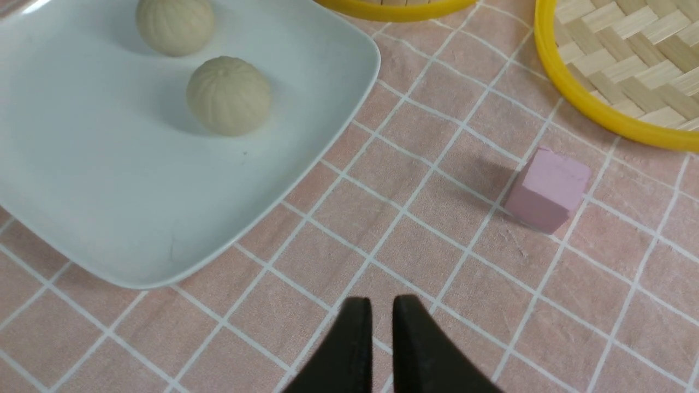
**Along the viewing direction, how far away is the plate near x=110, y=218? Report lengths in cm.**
30.7 centimeters from the camera.

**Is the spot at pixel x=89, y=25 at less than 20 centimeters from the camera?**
no

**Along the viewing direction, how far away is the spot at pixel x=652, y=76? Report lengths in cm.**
Roughly 37.1 centimeters.

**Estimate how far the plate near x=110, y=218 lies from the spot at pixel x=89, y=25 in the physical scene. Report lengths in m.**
Approximately 0.164 meters.

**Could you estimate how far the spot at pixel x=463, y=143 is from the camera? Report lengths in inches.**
13.8 inches.

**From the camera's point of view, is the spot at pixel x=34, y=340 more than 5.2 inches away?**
yes

